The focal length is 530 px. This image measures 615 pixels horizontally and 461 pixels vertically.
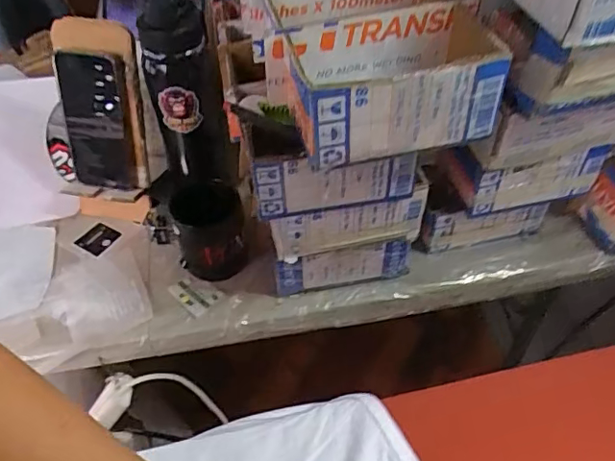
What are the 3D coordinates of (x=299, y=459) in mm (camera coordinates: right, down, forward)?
(-6, 162, 378)

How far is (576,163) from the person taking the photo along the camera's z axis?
573mm

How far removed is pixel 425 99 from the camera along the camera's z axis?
38.7 cm

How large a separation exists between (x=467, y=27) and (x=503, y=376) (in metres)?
0.30

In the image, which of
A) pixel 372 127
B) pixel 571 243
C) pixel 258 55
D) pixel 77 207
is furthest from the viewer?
pixel 77 207

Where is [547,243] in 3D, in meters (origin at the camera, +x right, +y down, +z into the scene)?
(0.306, 0.017, 0.682)

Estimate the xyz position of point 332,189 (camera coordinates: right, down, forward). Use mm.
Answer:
(23, -37, 480)

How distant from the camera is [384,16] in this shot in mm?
427

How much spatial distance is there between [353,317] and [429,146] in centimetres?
28.5

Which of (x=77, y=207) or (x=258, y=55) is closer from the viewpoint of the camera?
(x=258, y=55)

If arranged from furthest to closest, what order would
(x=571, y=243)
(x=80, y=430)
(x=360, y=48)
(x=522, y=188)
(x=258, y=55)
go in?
(x=571, y=243) > (x=522, y=188) > (x=258, y=55) > (x=360, y=48) > (x=80, y=430)

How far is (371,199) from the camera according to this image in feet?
1.66

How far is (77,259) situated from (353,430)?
1.520ft

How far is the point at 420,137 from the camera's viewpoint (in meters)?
0.41

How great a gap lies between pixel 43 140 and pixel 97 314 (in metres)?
0.32

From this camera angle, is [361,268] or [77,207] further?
[77,207]

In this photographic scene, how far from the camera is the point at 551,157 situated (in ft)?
1.81

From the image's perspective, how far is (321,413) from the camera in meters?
0.40

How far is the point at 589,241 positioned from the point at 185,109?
1.722ft

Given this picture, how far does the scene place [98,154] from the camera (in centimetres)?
98.1

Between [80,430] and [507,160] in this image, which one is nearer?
[80,430]

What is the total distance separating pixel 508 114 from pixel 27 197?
68.4 cm

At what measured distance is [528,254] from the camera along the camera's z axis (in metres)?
0.66
